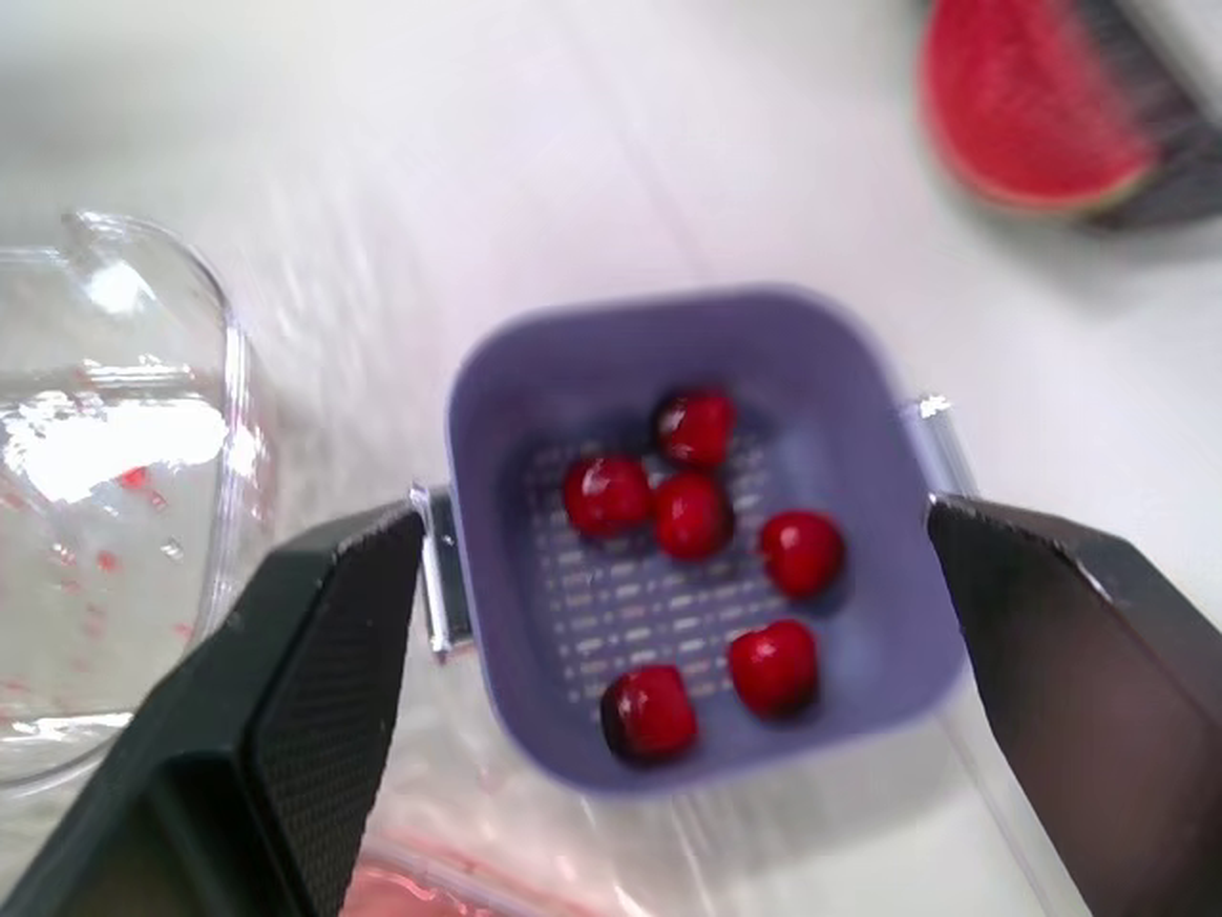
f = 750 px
### For a 4 centimeters opening, is the red cherry near (799, 543) narrow enough? Reply YES or NO.
YES.

### Estimate how far from the lens the red cherry near (799, 543) is.
Roughly 25.4 centimeters.

